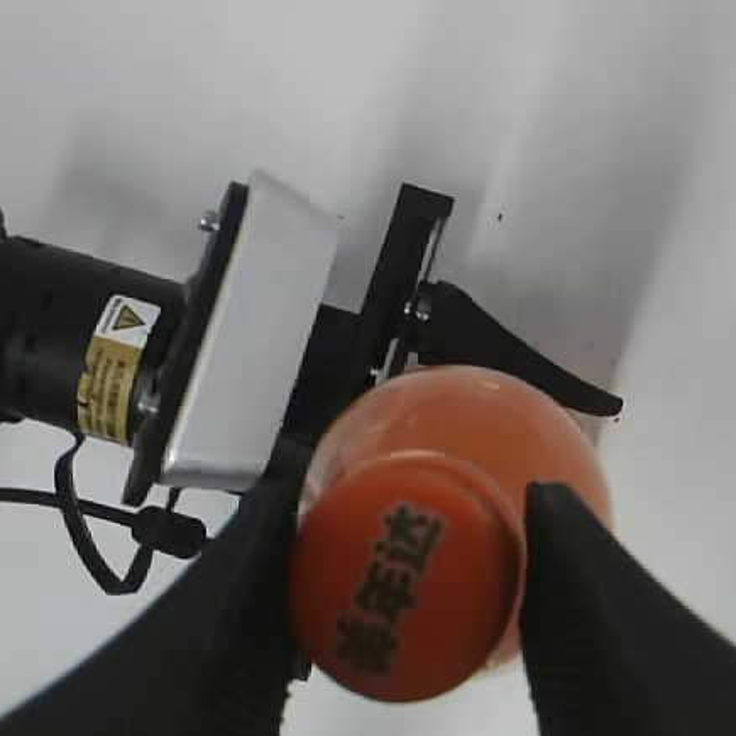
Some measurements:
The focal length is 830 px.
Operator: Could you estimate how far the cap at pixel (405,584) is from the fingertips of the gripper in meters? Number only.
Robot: 0.016
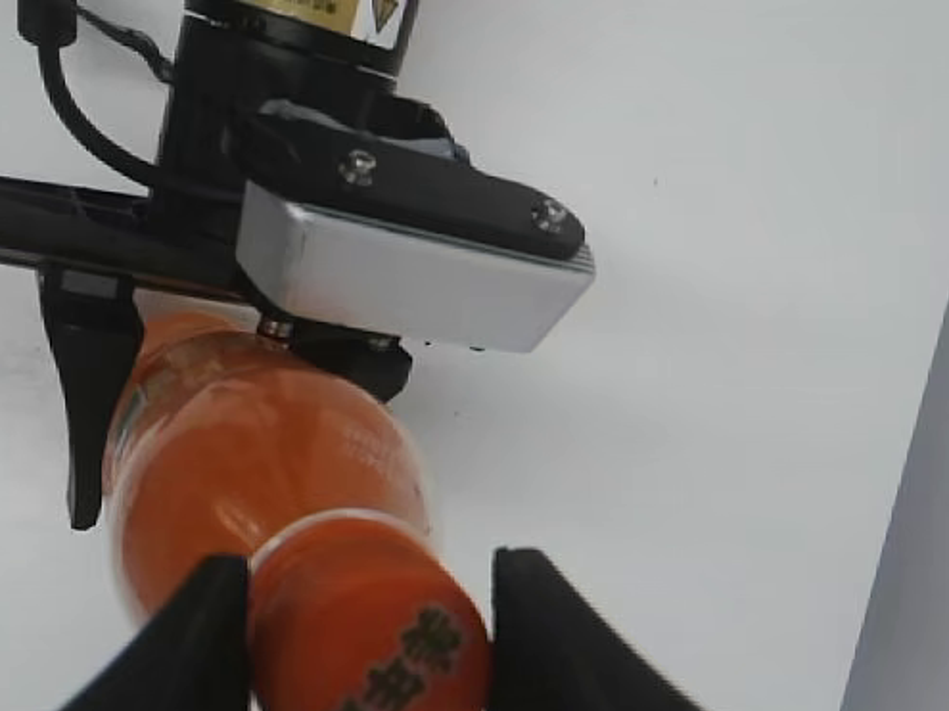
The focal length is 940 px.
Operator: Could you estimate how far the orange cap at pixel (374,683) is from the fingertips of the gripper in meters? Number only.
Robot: 0.012
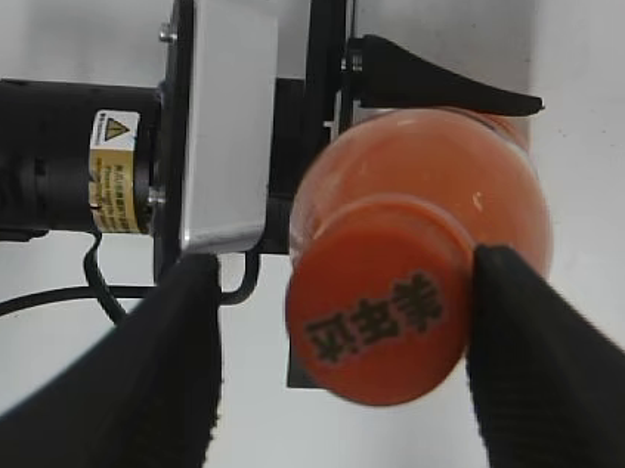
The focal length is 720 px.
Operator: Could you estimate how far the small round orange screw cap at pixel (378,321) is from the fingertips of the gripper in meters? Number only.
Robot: 0.013
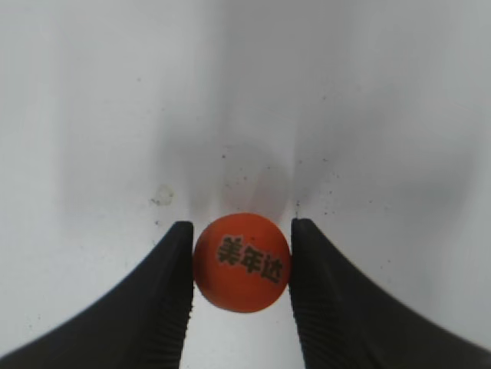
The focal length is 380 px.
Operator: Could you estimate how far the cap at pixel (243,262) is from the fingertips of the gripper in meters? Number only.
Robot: 0.017
